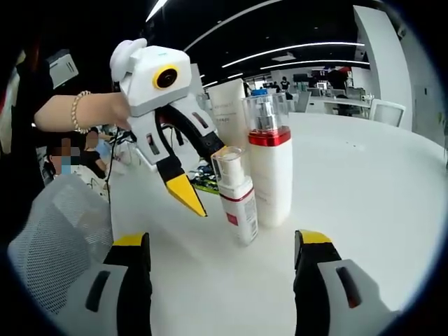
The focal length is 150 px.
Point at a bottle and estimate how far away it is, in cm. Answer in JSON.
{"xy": [235, 185], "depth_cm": 13.1}
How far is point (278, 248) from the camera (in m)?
0.154
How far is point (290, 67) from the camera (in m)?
4.206
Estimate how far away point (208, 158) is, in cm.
16.2
